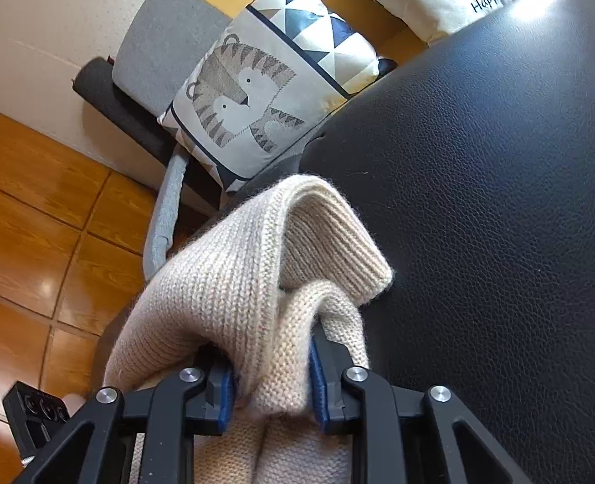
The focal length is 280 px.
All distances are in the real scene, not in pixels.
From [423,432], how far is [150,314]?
0.10 meters

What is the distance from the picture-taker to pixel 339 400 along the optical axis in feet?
0.24

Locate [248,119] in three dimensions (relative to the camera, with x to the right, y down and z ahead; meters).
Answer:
(-0.101, -0.264, 0.559)

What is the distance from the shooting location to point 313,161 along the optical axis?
202mm

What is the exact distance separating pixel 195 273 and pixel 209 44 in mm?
694

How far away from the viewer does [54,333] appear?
0.62m

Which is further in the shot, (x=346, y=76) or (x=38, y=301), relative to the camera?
(x=38, y=301)

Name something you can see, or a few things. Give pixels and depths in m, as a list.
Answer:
- tiger pillow (256, 90): 0.518 m
- black cushion (502, 217): 0.093 m

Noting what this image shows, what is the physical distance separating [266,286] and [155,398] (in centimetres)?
4.9

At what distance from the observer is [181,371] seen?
0.08 metres

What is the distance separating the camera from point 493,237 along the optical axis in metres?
0.09

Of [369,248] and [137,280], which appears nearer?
[369,248]

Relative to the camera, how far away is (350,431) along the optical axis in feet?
0.22

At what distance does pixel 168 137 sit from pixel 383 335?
2.954 feet

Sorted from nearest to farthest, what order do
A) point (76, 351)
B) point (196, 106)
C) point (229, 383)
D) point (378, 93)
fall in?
point (229, 383), point (378, 93), point (196, 106), point (76, 351)

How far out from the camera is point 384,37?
1.508ft

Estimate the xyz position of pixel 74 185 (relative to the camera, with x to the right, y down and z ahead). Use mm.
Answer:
(-944, -252, 902)

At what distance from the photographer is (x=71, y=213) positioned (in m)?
0.85
